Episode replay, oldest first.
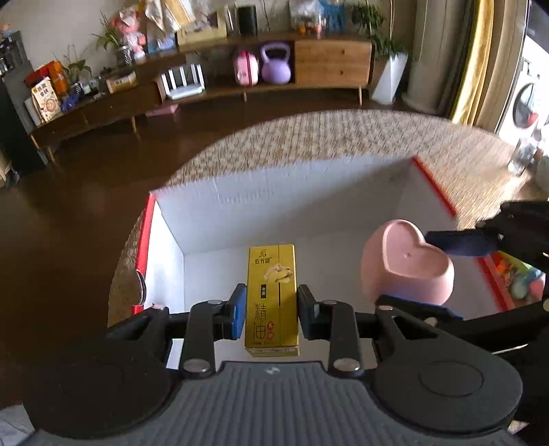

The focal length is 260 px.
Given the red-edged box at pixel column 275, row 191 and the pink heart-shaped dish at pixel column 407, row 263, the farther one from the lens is the red-edged box.
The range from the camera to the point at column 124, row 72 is 118.8cm.
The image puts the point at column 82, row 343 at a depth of 6.3cm.
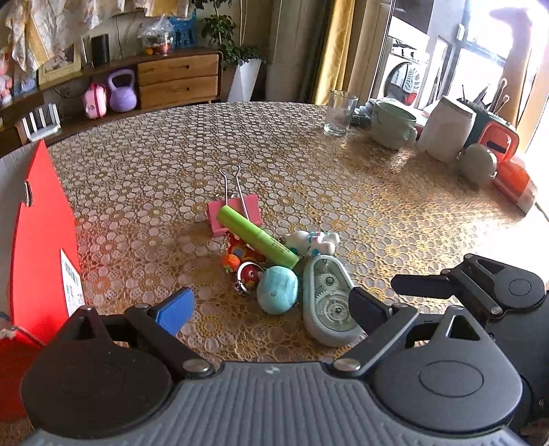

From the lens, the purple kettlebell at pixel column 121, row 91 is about 112.8cm away.
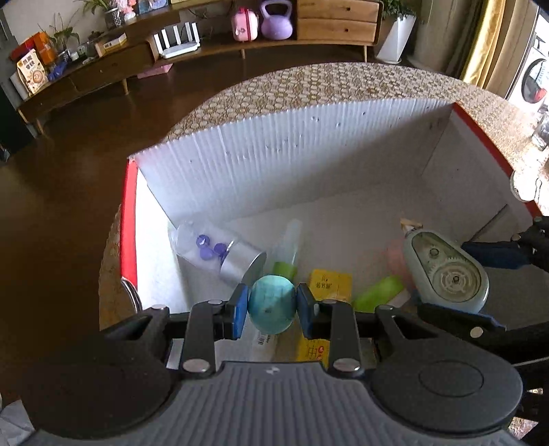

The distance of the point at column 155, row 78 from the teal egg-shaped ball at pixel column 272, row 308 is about 176.6cm.
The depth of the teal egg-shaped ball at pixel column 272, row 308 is 13.7cm.
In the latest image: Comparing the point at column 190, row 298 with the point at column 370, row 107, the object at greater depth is the point at column 190, row 298.
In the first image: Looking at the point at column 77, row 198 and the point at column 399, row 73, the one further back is the point at column 399, row 73.
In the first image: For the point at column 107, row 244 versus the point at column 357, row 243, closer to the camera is the point at column 357, row 243.
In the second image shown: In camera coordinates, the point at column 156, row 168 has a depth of 31.2cm.
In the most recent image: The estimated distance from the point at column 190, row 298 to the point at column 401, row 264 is 17.8cm.
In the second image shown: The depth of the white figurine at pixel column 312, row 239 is 21.5cm.
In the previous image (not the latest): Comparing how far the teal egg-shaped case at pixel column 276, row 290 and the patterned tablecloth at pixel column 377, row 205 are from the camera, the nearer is the teal egg-shaped case.
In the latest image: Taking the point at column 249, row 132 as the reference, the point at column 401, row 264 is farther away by 3.2cm.
